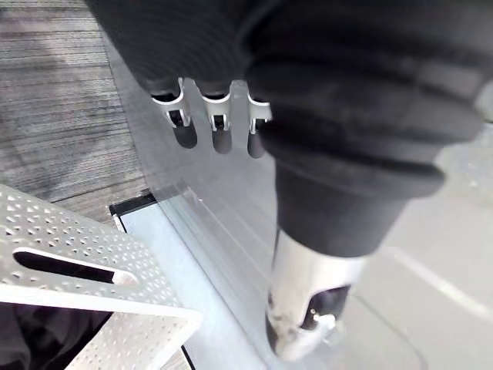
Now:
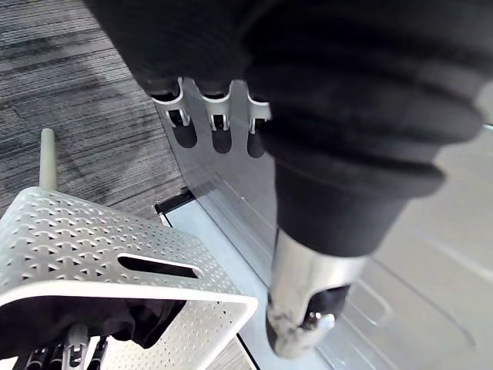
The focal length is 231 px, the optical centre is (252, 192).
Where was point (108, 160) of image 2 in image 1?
[58, 151]
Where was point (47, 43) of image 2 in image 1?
[2, 14]
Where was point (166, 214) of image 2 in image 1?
[120, 217]
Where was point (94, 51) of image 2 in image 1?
[55, 30]
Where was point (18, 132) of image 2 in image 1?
out of view
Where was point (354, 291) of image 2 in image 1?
hidden
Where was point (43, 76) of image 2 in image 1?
out of view
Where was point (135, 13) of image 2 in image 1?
on the gripper
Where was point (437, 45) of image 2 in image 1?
on the gripper
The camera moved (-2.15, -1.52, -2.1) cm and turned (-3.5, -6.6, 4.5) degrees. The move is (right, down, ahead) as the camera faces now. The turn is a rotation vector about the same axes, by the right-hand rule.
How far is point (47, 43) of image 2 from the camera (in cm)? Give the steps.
Same point in image 1: (2, 14)
Lens distortion: too large to triangulate
Estimated depth ≈ 43.4 cm
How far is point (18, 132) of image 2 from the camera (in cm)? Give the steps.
Same point in image 1: out of view, so can't triangulate
Estimated depth ≈ 47.1 cm
